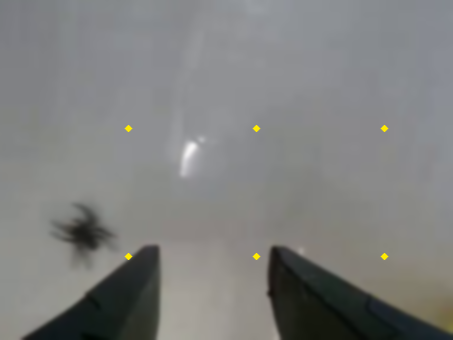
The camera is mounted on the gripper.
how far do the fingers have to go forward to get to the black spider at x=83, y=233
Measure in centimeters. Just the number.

8.5

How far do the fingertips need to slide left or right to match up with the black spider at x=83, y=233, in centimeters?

left: 6.5

